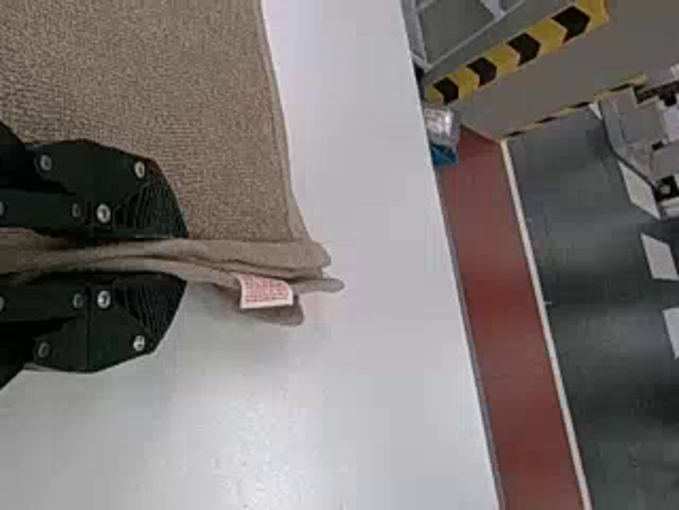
the little white tag at (266, 294) observed depth: 8.6 inches
line length point (115, 455) to the little white tag at (266, 294): 3.5 inches
point (357, 58) / point (624, 345) distance: 168.7 inches
camera depth of point (624, 345): 150.3 inches
point (115, 455) camera range: 6.9 inches
point (506, 270) distance to camera: 100.0 inches
measured distance point (387, 266) to point (476, 202): 89.9 inches
sensor-to-point (476, 202) distance: 97.5 inches
